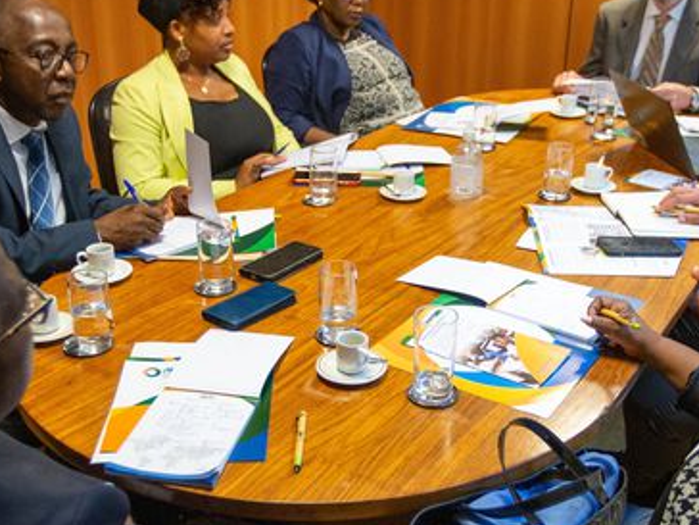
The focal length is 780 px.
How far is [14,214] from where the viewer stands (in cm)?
201

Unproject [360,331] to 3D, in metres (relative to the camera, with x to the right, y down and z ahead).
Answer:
(0.02, 0.13, 1.44)

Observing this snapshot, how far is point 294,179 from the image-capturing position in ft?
7.73

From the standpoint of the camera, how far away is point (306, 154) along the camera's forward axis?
256 centimetres

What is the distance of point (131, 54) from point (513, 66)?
226 centimetres

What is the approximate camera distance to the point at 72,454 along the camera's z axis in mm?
1184

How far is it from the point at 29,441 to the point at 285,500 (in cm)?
85

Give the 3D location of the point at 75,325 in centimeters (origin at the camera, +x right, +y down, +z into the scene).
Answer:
(-51, 12, 150)

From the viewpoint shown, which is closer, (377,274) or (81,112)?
(377,274)

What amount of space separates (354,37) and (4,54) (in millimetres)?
1723

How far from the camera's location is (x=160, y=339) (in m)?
1.48

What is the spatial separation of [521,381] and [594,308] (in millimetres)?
244

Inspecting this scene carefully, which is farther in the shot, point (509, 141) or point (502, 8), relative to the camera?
point (502, 8)

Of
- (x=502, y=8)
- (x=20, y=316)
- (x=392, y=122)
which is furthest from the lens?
(x=502, y=8)

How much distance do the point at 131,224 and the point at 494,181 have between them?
42.4 inches

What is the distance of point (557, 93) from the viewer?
338 centimetres

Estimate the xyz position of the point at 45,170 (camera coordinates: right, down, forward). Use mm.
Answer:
(-801, -241, 2137)

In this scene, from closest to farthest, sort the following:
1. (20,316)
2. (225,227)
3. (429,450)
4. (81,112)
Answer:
(20,316)
(429,450)
(225,227)
(81,112)

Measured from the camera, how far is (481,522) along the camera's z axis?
3.58 ft

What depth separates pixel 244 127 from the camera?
282cm

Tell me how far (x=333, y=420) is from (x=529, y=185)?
4.25 feet

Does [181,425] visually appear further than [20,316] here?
Yes

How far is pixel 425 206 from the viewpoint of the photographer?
7.07ft
